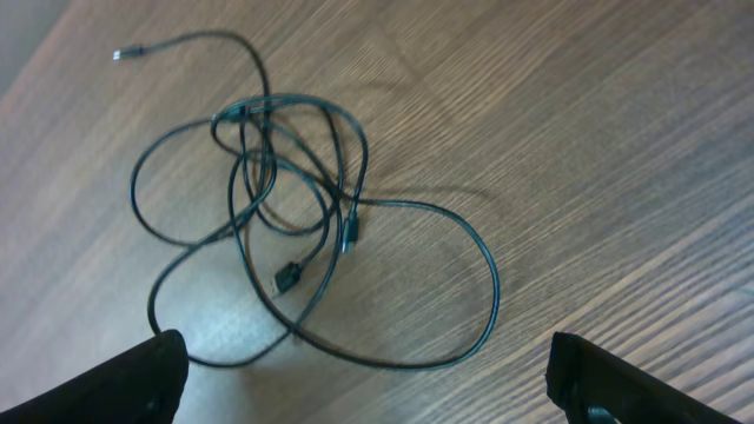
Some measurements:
**The small plug at [351, 222] closer than 250 mm to the fingertips? (Y/N)**
Y

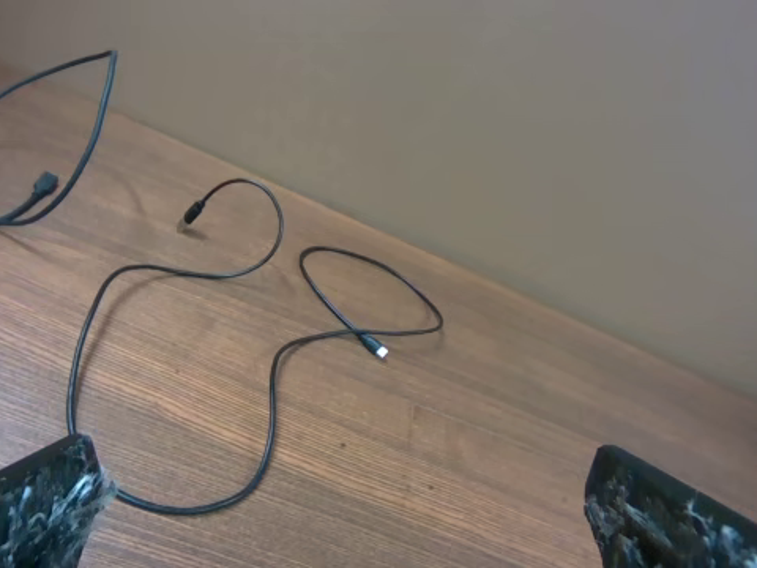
**The small plug at [369, 341] closer than 200 mm to the fingertips? (Y/N)**
N

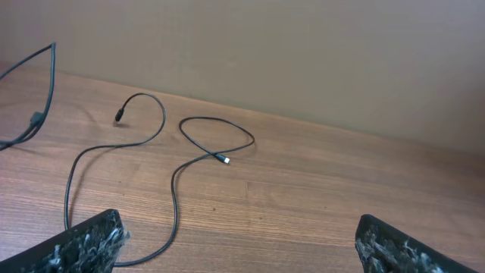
**The small plug at [224, 159] closer than 200 mm to the fingertips? (Y/N)**
N

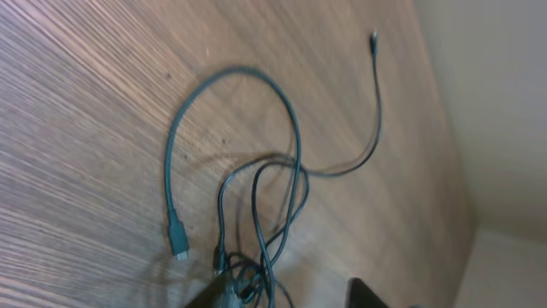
**The small plug at [176, 232] closer than 80 mm to the fingertips? (Y/N)**
N

